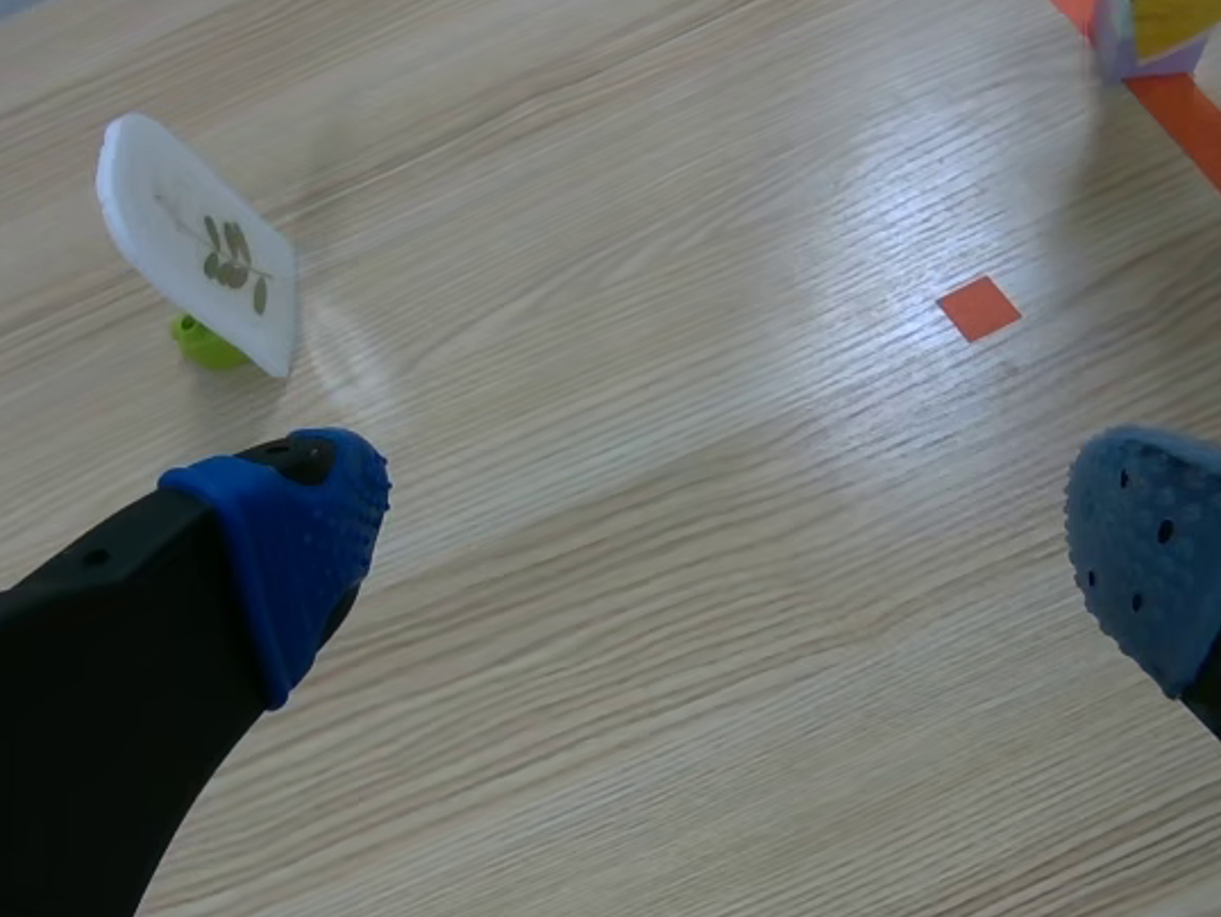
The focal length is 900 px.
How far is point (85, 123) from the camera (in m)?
0.434
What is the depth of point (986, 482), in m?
0.283
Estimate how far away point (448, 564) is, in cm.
31.1
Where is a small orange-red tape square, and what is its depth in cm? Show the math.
Position in the image: (979, 309)
Edges: (954, 322), (1004, 295)
Apparent span = √((1004 - 954)² + (322 - 295)²) = 57 px
Actual span ≈ 1.9 cm
Depth = focal length × actual span / apparent span = 900 × 1.9 / 57 = 30.0 cm
